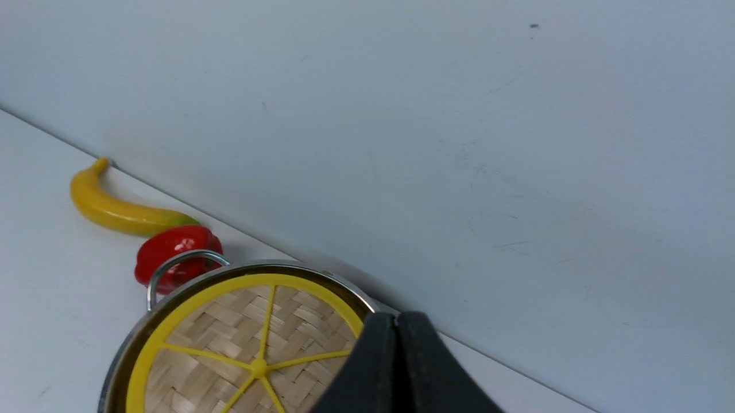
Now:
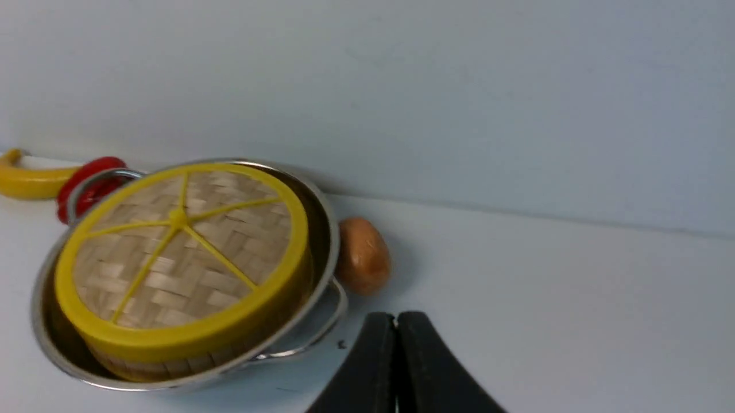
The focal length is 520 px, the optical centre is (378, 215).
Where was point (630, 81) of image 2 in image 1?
out of view
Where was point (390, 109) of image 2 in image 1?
[498, 290]
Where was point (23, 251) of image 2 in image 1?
[92, 289]
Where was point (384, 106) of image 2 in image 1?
[493, 286]
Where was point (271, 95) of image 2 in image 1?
[380, 230]
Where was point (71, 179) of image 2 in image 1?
[156, 240]
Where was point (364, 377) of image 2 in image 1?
on the gripper
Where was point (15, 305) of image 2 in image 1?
[75, 358]
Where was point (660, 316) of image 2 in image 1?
out of view
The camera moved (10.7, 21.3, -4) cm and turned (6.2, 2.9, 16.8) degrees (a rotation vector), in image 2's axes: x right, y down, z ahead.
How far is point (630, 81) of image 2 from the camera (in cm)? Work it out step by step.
Same point in image 1: out of view, so can't triangulate
Estimated depth: about 47.9 cm
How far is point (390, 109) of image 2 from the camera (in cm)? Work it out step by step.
Same point in image 1: (498, 290)
Lens distortion: small
With the camera's turn undone = (498, 290) rotated by (-6.2, -2.9, -16.8) degrees = (498, 312)
Shift in y = 312 - 109 = 203 px
Pixels from centre = 312 - 215 = 97 px
Depth = (focal length * move down - pixels from centre * move ahead) / shift = (520 * 21.3 - 97 * (-4)) / 203 = (11076 - (-388)) / 203 = 11464 / 203 = 56.5 cm
